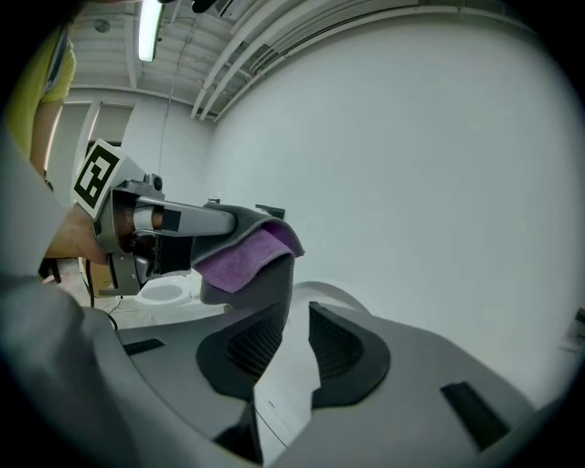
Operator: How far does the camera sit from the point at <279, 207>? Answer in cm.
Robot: 77.5 cm
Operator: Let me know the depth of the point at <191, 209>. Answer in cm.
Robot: 11.6 cm
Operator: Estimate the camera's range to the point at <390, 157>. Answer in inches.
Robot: 15.3 in
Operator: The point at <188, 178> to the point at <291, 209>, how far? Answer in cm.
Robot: 237.2 cm
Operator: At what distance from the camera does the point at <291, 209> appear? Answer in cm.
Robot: 71.1 cm
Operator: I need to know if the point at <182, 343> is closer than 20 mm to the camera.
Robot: no
